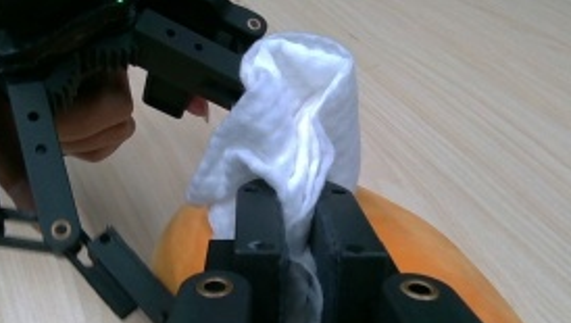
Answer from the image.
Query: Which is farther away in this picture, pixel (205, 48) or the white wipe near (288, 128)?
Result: Pixel (205, 48), I'd say.
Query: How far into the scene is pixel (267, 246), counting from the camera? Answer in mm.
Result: The camera is 73 millimeters from pixel (267, 246).
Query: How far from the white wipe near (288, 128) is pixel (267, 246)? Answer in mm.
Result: I'd say 33 millimeters.
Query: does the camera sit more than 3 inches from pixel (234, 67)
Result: Yes
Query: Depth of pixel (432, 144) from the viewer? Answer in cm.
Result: 32 centimeters, roughly.
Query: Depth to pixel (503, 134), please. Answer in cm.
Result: That's 33 centimeters.
